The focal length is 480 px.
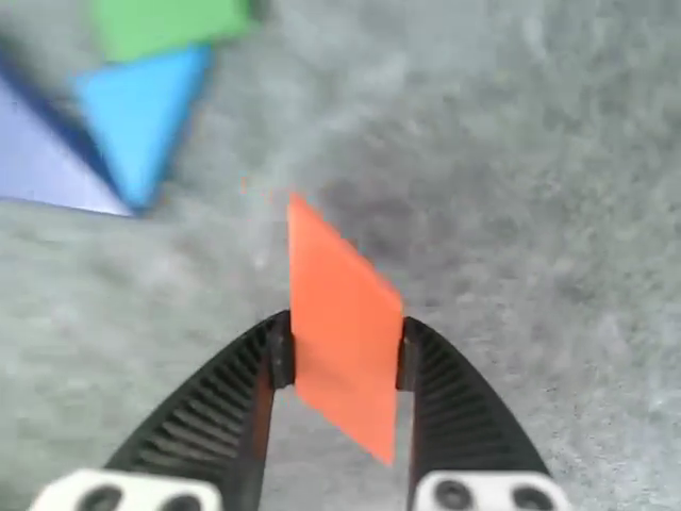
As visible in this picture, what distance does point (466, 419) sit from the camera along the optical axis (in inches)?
3.62

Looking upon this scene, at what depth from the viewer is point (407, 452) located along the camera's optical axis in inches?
7.20

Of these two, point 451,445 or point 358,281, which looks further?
point 358,281

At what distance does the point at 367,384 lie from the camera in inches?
5.00

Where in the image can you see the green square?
(161, 21)

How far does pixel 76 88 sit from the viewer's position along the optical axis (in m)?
0.131

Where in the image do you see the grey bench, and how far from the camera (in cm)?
[532,160], 13.8 cm

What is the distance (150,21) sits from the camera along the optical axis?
4.59 inches

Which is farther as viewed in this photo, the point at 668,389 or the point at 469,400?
the point at 668,389

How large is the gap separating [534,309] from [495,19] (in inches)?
3.48

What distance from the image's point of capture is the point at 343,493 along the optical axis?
193mm

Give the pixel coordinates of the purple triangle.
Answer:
[43,160]

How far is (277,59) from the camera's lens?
12.8 centimetres

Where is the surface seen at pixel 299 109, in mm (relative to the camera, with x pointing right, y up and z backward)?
(-10, 39, -133)

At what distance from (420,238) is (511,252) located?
0.028 m

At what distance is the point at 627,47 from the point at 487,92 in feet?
0.120

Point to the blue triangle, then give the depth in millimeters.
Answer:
[144,112], 126 millimeters

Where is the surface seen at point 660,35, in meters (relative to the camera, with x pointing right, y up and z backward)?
(0.084, 0.055, -0.124)

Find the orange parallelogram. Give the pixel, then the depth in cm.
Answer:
[332, 267], 11.6 cm

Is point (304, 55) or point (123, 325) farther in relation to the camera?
point (123, 325)

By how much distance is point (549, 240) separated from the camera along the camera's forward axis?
14.8 cm

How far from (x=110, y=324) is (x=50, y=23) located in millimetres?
91
